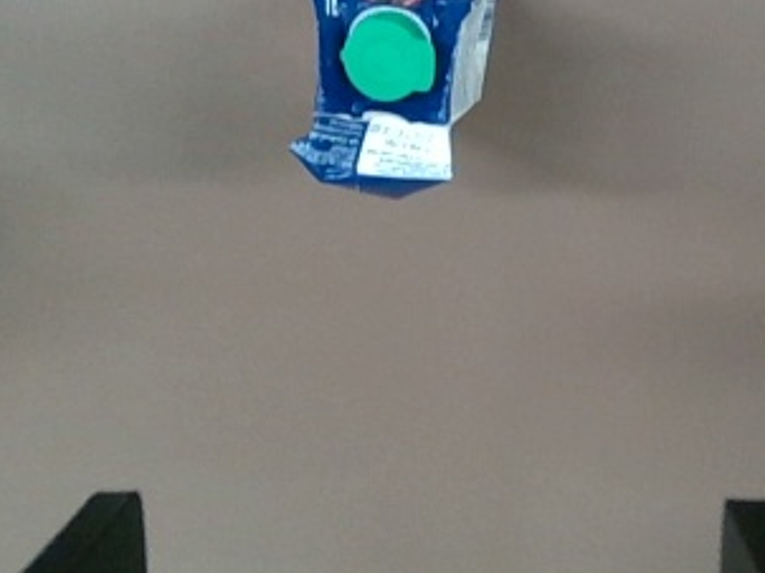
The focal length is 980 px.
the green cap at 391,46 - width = 3.4 centimeters
